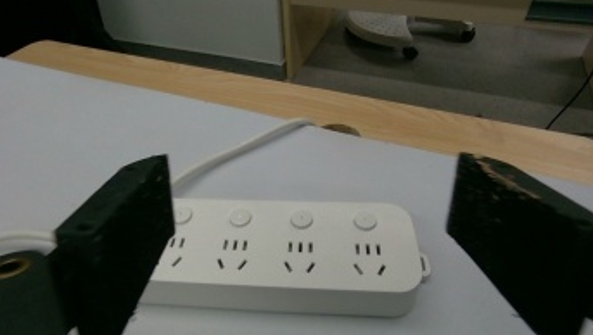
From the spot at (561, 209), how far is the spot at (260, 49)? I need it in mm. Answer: approx. 1524 mm
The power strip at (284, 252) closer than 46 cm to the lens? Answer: yes
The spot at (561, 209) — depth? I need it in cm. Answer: approx. 7.4 cm
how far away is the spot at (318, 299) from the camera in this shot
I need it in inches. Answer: approx. 8.9 in
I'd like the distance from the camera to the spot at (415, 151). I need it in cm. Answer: approx. 35.5 cm
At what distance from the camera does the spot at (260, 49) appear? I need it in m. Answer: approx. 1.505 m
